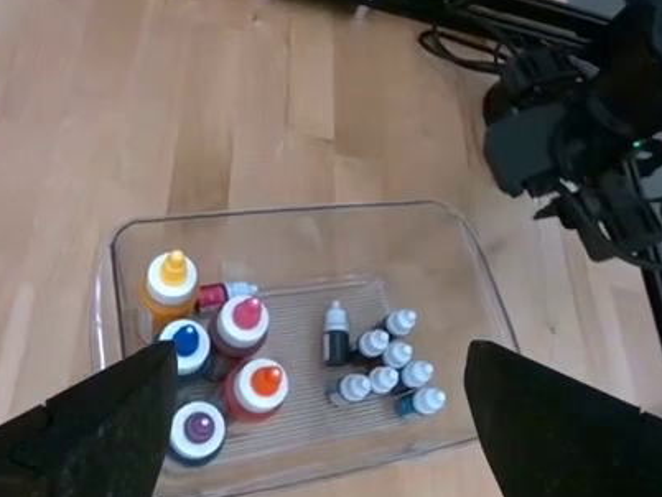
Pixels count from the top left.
How far is the white cap located at (x=399, y=351) from where the fingertips are? Reply in plain English.
Distance from the claw tips to the white cap located at (x=399, y=351) is estimated at 28.9 cm.
